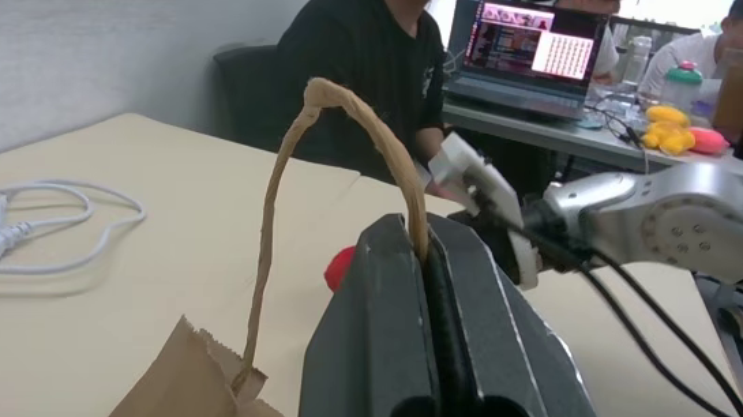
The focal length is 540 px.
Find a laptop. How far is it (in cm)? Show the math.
Pixel: (531, 52)
Endpoints: (468, 43), (592, 69)
Apparent span = √((592 − 468)² + (69 − 43)²) = 127 px
Real span ≈ 31.2 cm
Distance from the camera = focal length × real span / apparent span = 540 × 31.2 / 127 = 132.7 cm
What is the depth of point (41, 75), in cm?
73.8
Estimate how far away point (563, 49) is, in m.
1.327
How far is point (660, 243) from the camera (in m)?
0.354
